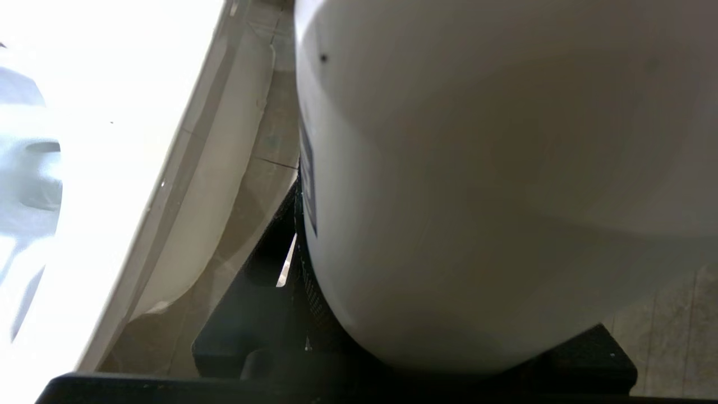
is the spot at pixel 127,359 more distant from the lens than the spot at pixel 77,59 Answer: Yes
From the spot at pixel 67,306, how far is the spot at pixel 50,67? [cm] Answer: 16.7 centimeters
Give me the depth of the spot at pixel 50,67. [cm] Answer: 25.1 centimeters
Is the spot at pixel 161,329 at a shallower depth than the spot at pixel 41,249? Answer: No
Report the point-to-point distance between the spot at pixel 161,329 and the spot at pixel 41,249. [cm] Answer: 28.8 centimeters
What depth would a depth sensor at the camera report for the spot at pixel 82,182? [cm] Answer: 24.8 centimeters
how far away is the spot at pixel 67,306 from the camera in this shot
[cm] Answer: 23.9 centimeters
